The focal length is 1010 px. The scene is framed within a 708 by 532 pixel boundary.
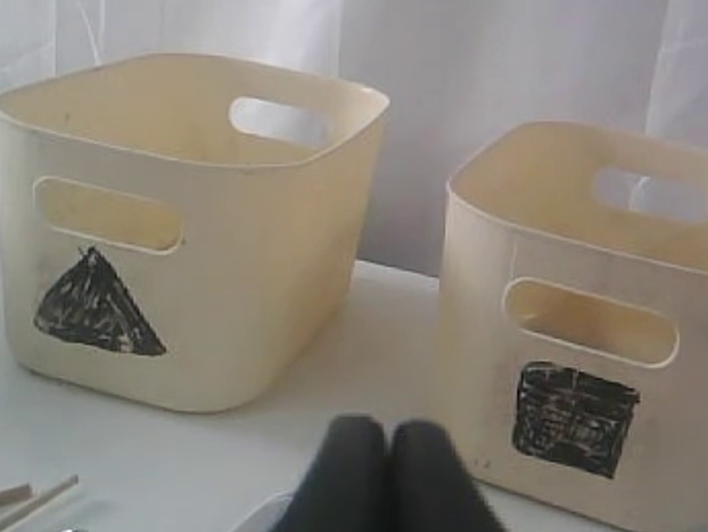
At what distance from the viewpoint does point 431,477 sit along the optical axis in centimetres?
10.1

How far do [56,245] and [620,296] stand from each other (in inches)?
11.17

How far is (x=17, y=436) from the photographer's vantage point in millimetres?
532

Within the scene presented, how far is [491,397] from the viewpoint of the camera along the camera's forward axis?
51.2 centimetres

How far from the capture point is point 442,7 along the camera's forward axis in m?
0.760

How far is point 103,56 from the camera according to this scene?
2.888 ft

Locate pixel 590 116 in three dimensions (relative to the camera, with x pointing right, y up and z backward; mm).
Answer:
(180, 114, -761)

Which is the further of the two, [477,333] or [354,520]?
[477,333]

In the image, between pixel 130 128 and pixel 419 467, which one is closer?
pixel 419 467

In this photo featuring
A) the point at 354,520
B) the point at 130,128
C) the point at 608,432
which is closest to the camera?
the point at 354,520

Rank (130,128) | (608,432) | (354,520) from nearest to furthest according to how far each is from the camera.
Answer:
(354,520), (608,432), (130,128)

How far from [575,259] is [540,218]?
24.1cm

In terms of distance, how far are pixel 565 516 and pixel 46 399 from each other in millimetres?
285

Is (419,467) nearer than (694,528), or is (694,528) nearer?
(419,467)

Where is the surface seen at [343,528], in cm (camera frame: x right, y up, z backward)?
(-0.1, -2.3, -9.2)

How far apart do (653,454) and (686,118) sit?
0.339m

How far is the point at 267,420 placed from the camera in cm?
57.2

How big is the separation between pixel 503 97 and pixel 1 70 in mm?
458

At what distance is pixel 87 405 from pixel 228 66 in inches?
9.62

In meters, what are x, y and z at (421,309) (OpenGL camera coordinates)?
(0.049, -0.031, -0.733)

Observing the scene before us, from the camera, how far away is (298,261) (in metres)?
0.560

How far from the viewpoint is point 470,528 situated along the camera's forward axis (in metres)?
0.091

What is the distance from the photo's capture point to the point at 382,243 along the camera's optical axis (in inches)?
33.47
